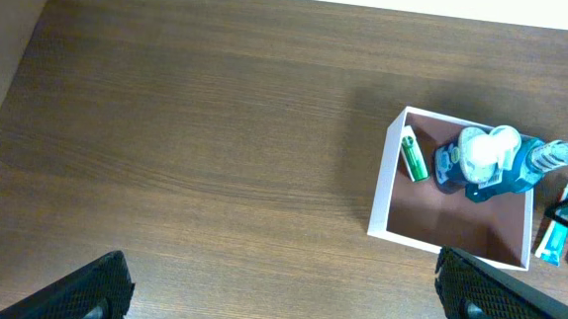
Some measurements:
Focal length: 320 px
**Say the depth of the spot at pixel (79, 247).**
Roughly 52.0 cm

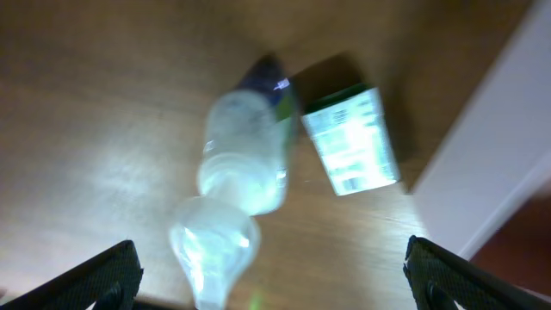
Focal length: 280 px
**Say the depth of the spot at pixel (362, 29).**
Roughly 22.0 cm

